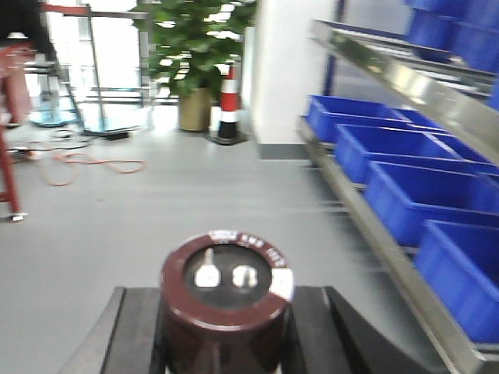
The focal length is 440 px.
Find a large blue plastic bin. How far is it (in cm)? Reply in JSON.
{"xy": [323, 116], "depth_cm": 215.3}
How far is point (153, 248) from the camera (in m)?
1.941
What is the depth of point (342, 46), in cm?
196.6
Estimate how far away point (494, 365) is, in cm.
107.8
